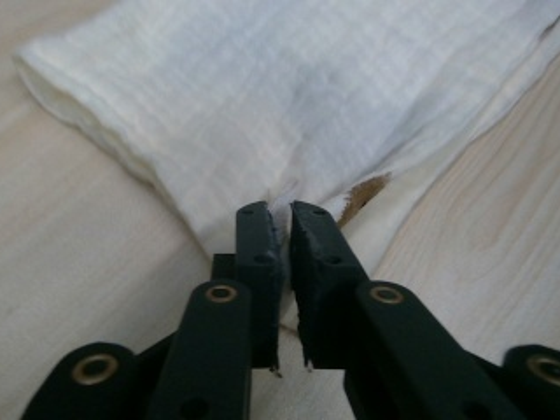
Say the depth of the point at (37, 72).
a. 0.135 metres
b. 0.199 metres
a
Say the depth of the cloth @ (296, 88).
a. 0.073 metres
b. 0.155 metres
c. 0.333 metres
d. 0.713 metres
b
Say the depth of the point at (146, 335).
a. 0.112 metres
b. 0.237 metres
a
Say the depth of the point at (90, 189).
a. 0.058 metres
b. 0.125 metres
b
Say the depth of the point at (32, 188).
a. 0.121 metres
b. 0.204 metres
a
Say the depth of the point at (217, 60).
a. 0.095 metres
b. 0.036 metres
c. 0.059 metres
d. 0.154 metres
d
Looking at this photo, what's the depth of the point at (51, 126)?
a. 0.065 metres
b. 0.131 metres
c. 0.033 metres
b
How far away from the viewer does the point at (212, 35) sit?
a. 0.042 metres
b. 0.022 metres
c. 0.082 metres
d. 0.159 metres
d
